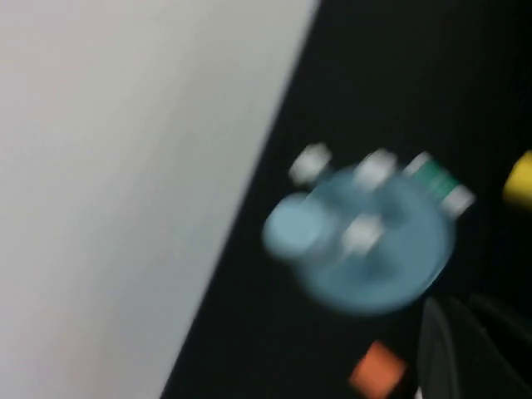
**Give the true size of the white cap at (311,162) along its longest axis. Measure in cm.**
7.0 cm

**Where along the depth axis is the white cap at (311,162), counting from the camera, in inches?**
29.6 in

